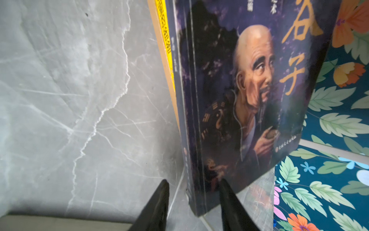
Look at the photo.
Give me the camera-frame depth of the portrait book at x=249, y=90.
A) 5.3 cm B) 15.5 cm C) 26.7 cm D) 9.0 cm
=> D
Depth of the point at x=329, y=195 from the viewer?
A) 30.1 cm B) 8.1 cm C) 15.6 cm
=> A
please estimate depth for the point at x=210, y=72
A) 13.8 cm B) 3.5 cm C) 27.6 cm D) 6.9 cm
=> D
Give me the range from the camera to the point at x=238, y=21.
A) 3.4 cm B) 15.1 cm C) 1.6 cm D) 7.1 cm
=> D
